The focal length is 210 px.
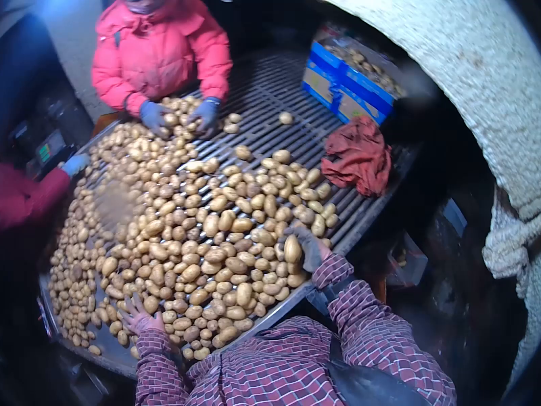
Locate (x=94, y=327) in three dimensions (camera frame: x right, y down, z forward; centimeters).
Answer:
(-60.9, 45.0, 42.9)

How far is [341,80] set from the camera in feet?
2.24

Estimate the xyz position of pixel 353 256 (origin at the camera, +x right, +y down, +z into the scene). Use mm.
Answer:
(496, 321, 1147)

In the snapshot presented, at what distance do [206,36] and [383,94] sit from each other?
68.4 centimetres

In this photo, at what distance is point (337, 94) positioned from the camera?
760mm

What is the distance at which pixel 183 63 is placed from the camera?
24.83 inches

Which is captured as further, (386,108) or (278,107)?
(278,107)

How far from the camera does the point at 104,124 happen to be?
985 millimetres

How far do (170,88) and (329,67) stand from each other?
2.173 ft

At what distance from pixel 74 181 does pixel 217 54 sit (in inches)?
29.34

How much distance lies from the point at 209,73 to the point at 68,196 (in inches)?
29.08

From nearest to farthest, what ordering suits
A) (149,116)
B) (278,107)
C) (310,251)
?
(310,251) < (149,116) < (278,107)

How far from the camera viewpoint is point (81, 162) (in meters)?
0.55

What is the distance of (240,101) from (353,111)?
1.595 ft

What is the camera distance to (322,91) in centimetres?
80.5

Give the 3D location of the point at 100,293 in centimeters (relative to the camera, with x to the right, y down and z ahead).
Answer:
(-58.4, 32.1, 49.2)

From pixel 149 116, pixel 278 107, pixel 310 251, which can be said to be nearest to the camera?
pixel 310 251

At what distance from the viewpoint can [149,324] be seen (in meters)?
0.42

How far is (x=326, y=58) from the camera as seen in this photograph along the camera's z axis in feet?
2.16

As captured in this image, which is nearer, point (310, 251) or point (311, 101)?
point (310, 251)

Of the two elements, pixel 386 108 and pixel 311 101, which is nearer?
pixel 386 108

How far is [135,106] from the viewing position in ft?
1.87

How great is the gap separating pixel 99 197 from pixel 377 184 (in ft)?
3.40
